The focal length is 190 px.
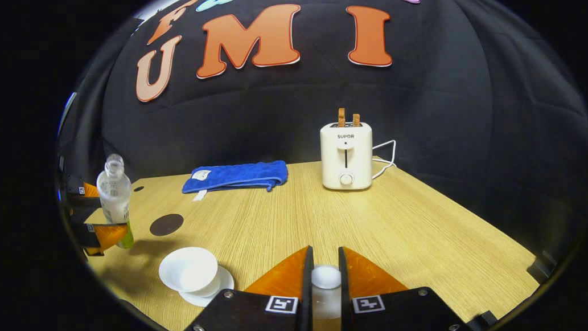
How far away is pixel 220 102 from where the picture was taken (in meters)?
0.613

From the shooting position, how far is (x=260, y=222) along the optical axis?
355 mm

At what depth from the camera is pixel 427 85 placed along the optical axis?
0.534 meters

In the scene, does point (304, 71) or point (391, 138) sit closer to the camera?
point (304, 71)

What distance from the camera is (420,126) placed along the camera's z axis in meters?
0.615

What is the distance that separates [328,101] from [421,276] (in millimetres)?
643

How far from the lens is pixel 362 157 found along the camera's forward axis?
431 mm

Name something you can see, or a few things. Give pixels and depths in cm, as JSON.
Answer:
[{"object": "counter", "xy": [401, 227], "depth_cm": 26.4}]

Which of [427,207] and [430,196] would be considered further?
[430,196]

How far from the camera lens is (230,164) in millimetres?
720

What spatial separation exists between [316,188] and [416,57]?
730 mm

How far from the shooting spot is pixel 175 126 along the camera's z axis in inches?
24.75

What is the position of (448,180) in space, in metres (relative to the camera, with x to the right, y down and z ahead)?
(0.624, 0.069, 0.547)

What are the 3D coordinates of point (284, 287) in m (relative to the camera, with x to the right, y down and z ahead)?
(-0.009, 0.080, 0.085)

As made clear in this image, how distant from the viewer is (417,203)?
1.069 ft

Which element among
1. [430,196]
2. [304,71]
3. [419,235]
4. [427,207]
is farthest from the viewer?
[304,71]

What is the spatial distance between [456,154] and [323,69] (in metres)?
0.636

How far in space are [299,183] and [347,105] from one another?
1.233 feet
